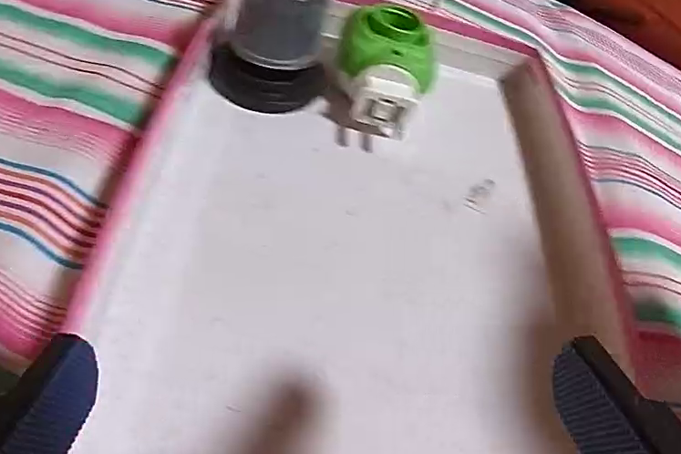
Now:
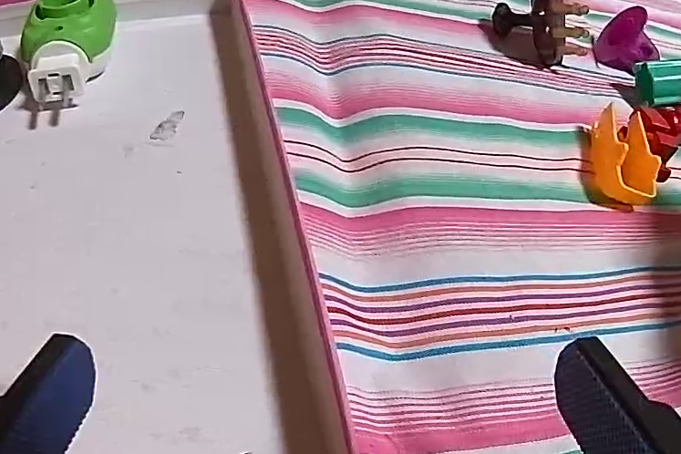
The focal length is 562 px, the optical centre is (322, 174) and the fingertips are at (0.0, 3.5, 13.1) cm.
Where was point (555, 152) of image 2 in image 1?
out of view
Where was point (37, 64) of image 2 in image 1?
[369, 82]
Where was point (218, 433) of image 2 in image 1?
out of view
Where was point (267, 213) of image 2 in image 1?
[571, 312]
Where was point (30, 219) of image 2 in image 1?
[347, 248]
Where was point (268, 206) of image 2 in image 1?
[574, 306]
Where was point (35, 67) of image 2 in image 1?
[364, 84]
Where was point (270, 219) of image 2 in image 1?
[577, 318]
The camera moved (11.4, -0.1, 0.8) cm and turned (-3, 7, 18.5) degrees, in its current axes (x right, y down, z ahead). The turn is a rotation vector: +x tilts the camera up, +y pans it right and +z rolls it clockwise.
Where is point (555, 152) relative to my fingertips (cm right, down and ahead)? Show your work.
Match in image 1: out of view, so can't triangulate
Estimated depth ≈ 29.7 cm
Right of the camera ≈ 13.1 cm
Down from the camera ≈ -1.3 cm
Offset = (right, down, depth) - fingertips = (13.1, -1.3, 29.7) - (0.0, 3.5, 13.1) = (13.1, -4.8, 16.6) cm
Between the fingers? no
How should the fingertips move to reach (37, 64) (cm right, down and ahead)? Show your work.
Match in image 1: (369, 82)
Lens distortion: too large to triangulate
Estimated depth ≈ 24.6 cm
Right of the camera ≈ -14.0 cm
Down from the camera ≈ -5.4 cm
Offset = (right, down, depth) - fingertips = (-14.0, -5.4, 24.6) - (0.0, 3.5, 13.1) = (-14.0, -8.9, 11.5) cm
Between the fingers? no
